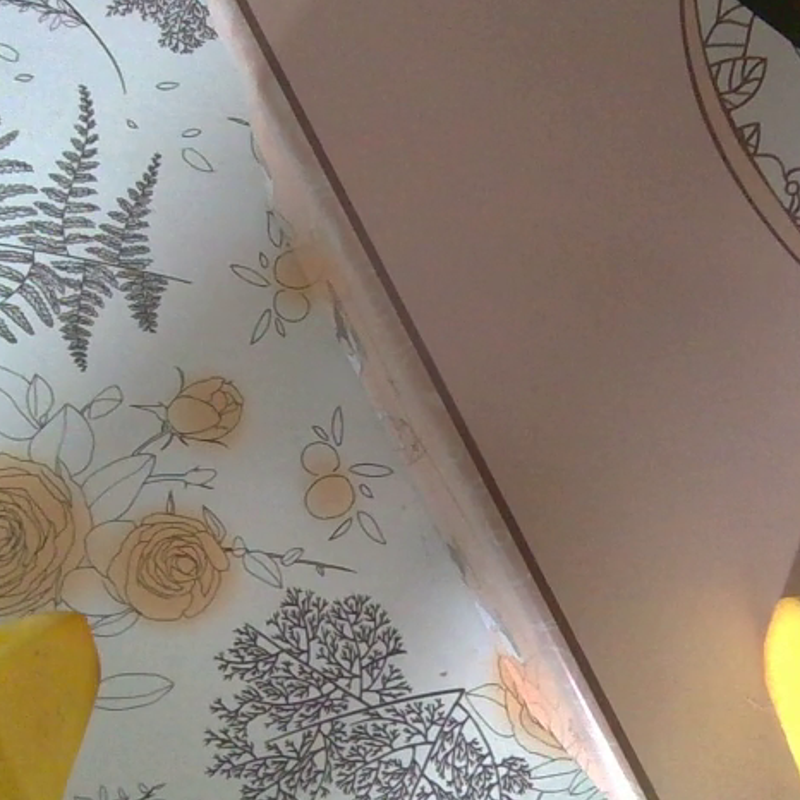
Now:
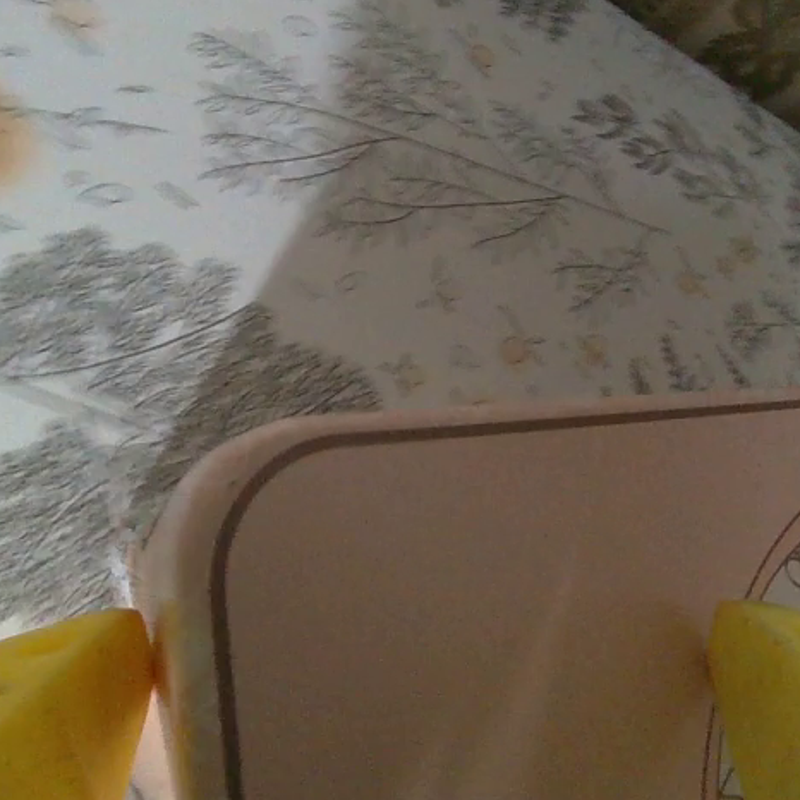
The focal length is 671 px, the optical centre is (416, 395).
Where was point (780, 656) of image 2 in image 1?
on the gripper
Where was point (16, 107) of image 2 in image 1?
out of view
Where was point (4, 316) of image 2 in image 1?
out of view
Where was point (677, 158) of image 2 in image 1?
out of view
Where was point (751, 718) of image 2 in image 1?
on the gripper
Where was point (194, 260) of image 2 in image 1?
out of view
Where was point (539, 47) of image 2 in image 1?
out of view
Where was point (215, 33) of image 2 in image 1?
out of view
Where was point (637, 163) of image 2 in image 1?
out of view
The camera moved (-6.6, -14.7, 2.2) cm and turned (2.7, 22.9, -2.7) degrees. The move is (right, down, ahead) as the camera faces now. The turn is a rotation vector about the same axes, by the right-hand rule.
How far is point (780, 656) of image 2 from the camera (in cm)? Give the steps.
Match in image 1: it moves with the camera, so can't triangulate
Depth by eye ~ 7.6 cm
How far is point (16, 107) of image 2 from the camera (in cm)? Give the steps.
Match in image 1: out of view, so can't triangulate
Depth by eye ~ 14.1 cm
